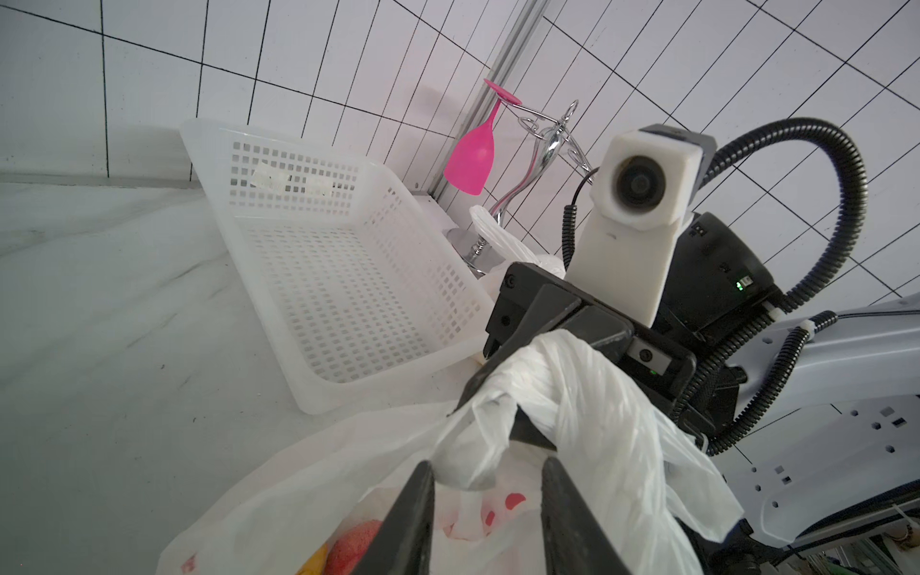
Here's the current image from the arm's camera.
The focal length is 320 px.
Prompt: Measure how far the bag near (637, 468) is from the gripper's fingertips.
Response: about 2 in

